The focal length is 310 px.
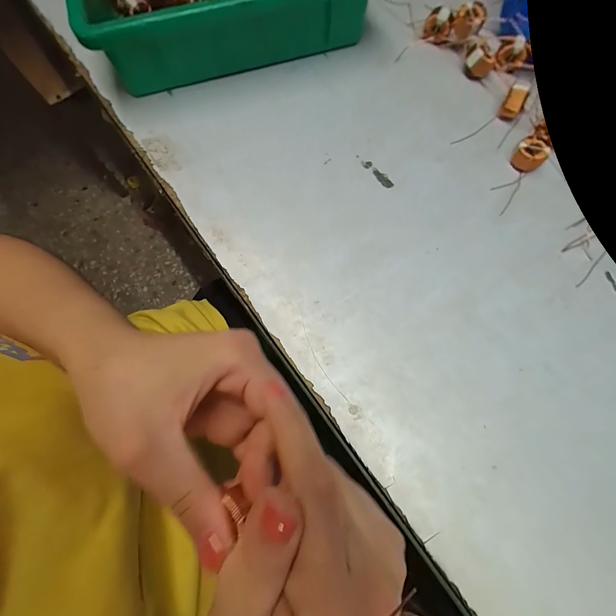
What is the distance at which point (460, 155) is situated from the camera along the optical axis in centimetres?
26.6

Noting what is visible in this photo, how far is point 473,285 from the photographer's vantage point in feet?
0.753

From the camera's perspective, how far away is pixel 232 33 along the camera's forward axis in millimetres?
249

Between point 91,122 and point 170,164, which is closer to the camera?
point 170,164

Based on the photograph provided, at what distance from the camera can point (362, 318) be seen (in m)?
0.227

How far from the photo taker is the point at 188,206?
10.02 inches

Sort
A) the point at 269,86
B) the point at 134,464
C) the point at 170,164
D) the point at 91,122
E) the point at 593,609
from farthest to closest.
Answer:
the point at 91,122
the point at 269,86
the point at 170,164
the point at 593,609
the point at 134,464

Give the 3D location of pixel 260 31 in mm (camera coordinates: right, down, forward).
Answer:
(-39, -224, 254)

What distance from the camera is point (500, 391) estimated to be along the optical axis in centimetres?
21.0

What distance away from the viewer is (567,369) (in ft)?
0.698

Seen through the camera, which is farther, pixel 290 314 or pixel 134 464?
pixel 290 314

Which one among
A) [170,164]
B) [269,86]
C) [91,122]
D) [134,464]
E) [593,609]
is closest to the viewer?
[134,464]

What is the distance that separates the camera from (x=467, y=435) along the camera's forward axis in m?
0.204

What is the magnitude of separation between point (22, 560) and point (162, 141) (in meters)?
0.286

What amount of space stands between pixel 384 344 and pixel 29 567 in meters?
0.215

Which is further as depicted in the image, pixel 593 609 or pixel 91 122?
pixel 91 122

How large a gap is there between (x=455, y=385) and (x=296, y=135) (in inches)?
9.30

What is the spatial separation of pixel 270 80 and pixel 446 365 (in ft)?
0.970

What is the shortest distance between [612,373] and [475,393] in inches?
3.66

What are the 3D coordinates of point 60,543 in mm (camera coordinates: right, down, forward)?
(-119, 113, 151)

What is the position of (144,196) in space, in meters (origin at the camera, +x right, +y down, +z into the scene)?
(-0.490, -0.334, 0.943)

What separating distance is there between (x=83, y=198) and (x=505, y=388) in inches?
51.34

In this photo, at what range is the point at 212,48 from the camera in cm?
25.4
